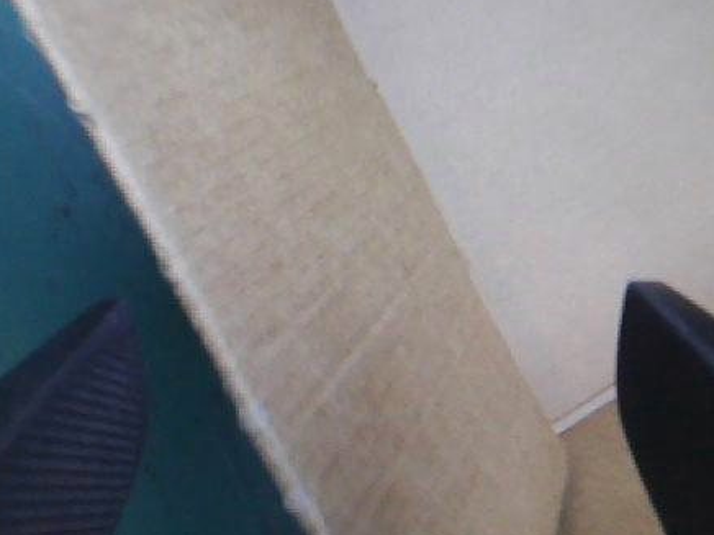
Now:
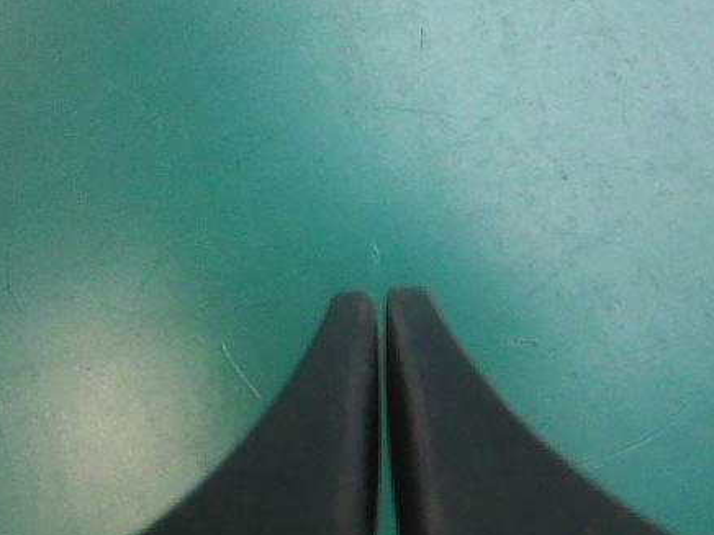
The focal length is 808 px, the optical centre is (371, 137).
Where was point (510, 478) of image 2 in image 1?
on the gripper
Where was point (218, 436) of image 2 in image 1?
out of view
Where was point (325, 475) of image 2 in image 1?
on the gripper
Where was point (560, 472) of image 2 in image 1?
on the gripper
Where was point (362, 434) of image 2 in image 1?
on the gripper
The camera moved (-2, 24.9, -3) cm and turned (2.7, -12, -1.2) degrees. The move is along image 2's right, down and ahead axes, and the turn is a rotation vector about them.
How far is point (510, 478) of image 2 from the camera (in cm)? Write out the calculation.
Same point in image 1: it moves with the camera, so can't triangulate
Estimated depth: about 7.0 cm
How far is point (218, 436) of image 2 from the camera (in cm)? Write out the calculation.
Same point in image 1: out of view, so can't triangulate
Estimated depth: about 23.8 cm
